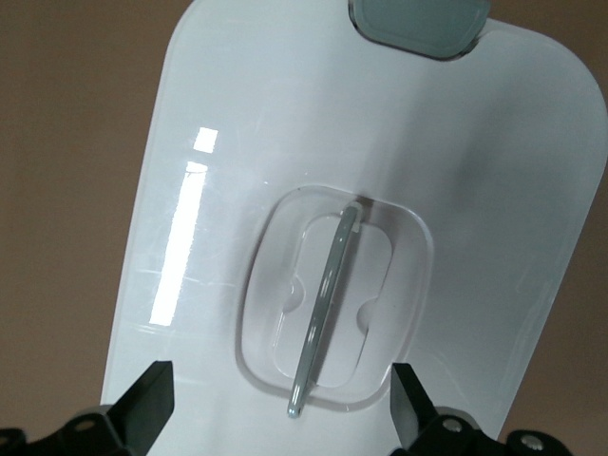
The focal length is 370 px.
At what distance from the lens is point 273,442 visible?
0.773ft

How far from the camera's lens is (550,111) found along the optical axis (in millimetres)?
195

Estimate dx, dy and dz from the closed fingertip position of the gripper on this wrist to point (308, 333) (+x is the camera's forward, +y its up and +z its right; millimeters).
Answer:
(53, 2, 11)

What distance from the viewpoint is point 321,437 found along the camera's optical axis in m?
0.234

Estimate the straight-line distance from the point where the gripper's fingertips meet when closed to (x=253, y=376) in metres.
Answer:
0.071

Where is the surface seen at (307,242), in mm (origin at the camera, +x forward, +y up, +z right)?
(210, -6, 0)

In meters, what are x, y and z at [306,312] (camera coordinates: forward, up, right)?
(0.217, -0.047, 0.000)

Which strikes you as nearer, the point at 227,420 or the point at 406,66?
the point at 406,66

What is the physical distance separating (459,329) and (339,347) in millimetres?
72

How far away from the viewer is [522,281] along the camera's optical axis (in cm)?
21.3

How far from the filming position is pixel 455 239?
21.0 cm

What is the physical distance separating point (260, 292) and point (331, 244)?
50mm

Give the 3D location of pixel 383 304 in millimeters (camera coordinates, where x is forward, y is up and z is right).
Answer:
(217, -43, 45)

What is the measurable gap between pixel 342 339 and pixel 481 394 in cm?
9.4

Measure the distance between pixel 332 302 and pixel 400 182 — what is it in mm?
79

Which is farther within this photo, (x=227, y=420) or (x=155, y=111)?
(x=227, y=420)

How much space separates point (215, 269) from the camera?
0.708 ft

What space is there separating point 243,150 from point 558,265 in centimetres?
19.0

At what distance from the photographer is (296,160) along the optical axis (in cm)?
20.3

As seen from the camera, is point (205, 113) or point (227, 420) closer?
point (205, 113)

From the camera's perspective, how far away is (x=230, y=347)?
22.4 centimetres

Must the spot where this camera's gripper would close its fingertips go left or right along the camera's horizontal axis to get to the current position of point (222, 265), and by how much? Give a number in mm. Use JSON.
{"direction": "left", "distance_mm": 39}

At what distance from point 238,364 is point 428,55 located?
0.671ft

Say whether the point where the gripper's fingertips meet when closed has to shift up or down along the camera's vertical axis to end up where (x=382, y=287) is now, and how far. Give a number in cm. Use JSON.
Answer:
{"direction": "up", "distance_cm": 3.0}

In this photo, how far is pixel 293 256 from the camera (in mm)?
212
